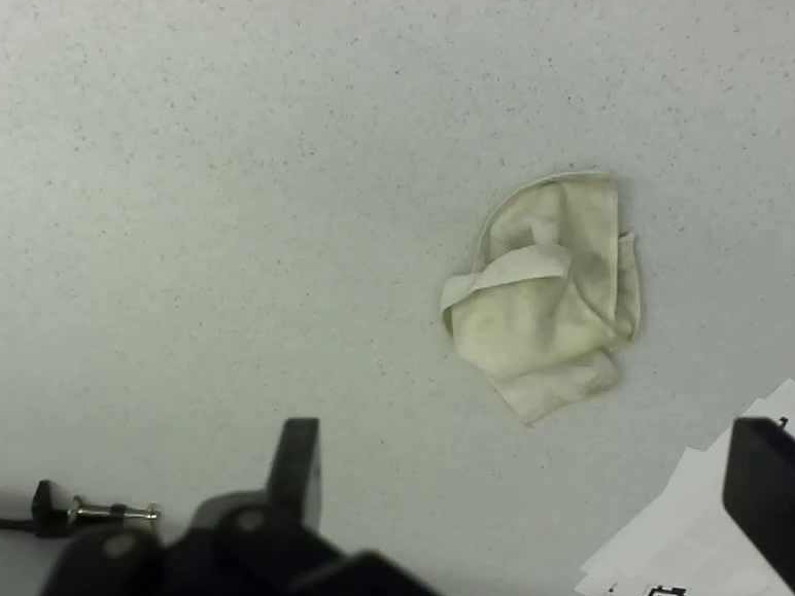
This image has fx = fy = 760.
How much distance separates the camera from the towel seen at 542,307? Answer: 53.9 cm
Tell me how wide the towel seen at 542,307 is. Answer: 15.1 cm
